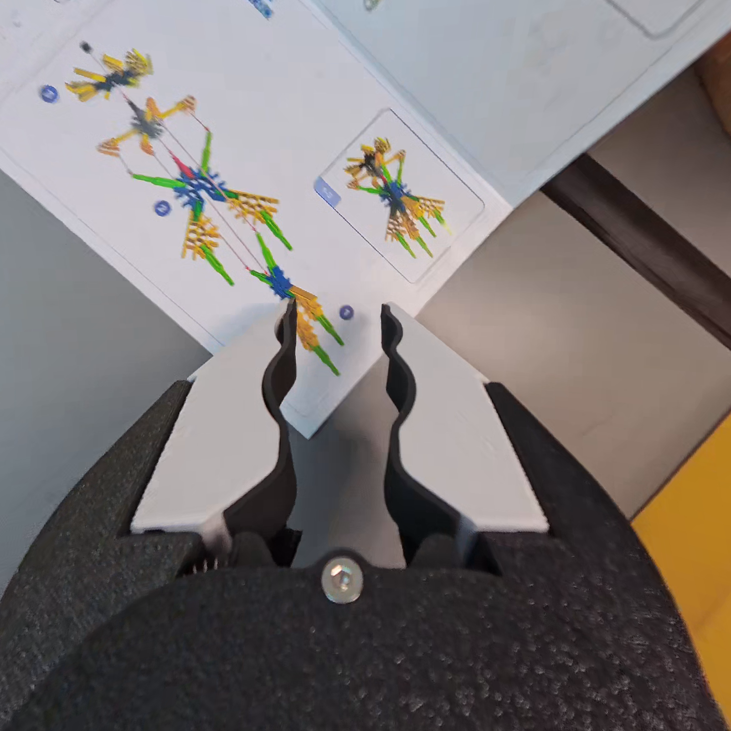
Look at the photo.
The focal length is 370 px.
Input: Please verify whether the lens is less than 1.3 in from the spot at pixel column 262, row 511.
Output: No
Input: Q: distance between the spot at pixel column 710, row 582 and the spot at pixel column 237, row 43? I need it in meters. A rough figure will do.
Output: Approximately 0.30 m.
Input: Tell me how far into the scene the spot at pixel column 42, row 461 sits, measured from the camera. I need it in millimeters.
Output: 145 mm from the camera.
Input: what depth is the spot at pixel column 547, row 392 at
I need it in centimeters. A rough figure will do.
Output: That's 19 cm.
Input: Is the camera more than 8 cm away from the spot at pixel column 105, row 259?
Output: Yes
